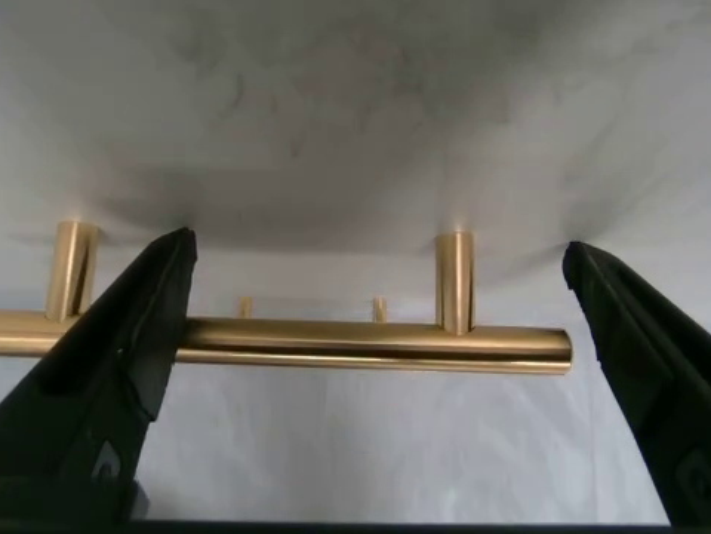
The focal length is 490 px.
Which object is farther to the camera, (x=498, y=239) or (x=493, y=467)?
(x=493, y=467)

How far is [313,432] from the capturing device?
0.536 m

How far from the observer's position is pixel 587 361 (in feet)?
1.772

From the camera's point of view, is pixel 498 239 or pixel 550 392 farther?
pixel 550 392

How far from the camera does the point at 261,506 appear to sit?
1.737 ft

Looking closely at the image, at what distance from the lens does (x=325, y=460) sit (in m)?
0.536

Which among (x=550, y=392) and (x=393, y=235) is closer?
(x=393, y=235)

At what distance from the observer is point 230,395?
0.533 metres

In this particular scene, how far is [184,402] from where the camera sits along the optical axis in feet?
1.738

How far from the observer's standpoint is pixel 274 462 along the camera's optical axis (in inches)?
21.01

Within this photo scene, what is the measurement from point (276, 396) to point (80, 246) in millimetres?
401

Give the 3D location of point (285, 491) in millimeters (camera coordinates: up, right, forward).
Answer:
(-247, -78, 532)

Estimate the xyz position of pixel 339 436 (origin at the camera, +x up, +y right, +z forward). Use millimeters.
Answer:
(-188, -17, 537)

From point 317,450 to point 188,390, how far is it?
0.156 meters

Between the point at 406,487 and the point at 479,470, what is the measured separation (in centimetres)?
8.3

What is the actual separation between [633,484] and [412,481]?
9.73 inches

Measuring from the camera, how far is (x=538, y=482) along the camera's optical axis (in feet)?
1.779

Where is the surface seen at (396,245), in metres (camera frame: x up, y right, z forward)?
(0.009, 0.016, 0.196)

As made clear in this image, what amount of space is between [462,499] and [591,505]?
0.474ft

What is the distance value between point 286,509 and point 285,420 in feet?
0.316

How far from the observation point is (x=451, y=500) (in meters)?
0.538
